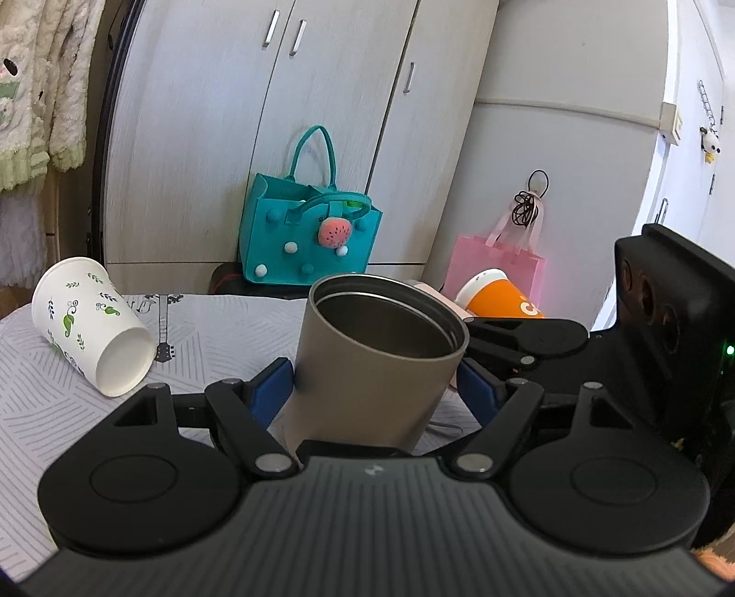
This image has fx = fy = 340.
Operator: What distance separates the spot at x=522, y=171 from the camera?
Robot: 944 millimeters.
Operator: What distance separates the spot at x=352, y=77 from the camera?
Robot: 781 millimeters.
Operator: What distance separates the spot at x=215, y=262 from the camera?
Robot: 806 millimeters.
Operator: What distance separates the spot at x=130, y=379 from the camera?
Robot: 175 millimeters.
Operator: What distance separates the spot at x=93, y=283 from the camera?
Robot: 165 millimeters.
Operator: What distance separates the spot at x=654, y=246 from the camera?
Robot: 115 millimeters.
